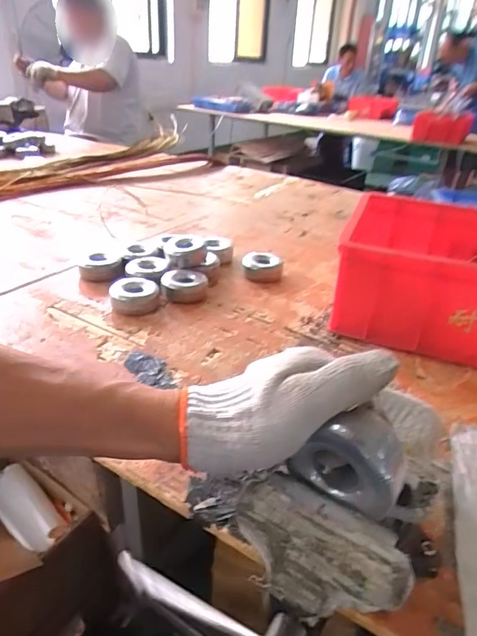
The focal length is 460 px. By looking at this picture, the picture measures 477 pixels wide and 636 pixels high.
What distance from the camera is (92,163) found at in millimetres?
1533

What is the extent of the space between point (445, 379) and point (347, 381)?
40.6cm

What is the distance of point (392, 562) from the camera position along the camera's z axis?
0.836ft

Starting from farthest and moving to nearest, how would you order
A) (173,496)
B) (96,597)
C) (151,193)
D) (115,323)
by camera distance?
(151,193)
(96,597)
(115,323)
(173,496)

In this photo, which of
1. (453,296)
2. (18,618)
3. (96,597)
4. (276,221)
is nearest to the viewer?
(453,296)

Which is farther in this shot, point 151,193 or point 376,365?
point 151,193

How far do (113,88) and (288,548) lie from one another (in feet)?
7.65

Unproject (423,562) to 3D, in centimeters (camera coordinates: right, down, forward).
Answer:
(15.2, 20.1, 38.0)

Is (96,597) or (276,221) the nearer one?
(96,597)

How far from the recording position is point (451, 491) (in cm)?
45.0

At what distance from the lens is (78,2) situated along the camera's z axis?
1.65 metres

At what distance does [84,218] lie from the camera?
1.10 m

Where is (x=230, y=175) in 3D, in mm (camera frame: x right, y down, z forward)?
(-27, -458, 1485)

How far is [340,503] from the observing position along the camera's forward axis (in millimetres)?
284

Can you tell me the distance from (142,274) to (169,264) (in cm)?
5.5

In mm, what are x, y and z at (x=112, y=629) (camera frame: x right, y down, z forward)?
(-287, 711, 1057)

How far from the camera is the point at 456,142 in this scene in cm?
244.0

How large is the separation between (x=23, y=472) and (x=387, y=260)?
869 millimetres

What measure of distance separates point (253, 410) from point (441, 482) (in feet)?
0.96

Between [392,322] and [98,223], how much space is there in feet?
2.39

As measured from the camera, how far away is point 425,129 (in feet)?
8.17

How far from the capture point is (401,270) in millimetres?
590
